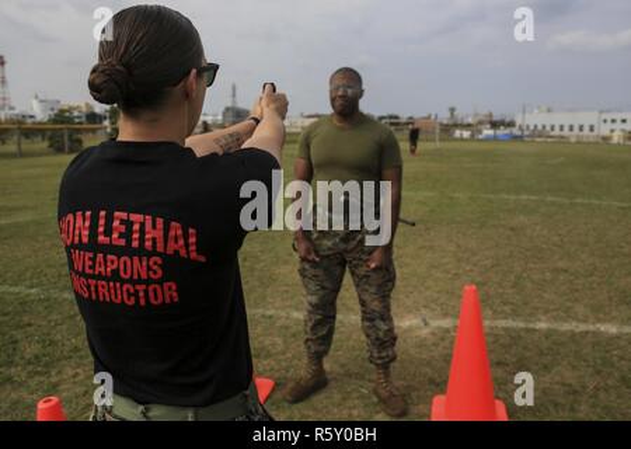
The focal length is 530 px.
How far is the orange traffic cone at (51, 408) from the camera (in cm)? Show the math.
Endpoints: (35, 412), (65, 412)
Real span ≈ 11.4 cm
Span in pixels = 65 − 35 = 30 px
Distance from the camera = focal length × real span ÷ span in pixels = 530 × 11.4 ÷ 30 = 201.4 cm
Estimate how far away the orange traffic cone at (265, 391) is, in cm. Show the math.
Endpoints: (264, 376), (264, 403)
Real span ≈ 19.0 cm
Span in pixels = 403 − 376 = 27 px
Distance from the camera = focal length × real span ÷ span in pixels = 530 × 19.0 ÷ 27 = 373.0 cm
